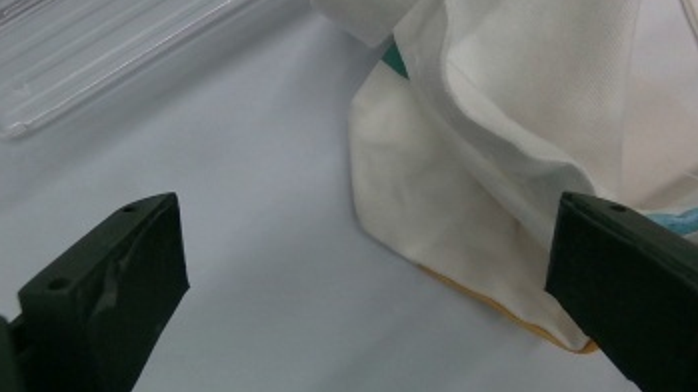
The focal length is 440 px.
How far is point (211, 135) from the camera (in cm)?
18.4
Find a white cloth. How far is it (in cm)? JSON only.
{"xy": [559, 101], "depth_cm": 14.8}
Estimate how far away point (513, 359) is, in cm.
20.3
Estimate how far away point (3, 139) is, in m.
0.175
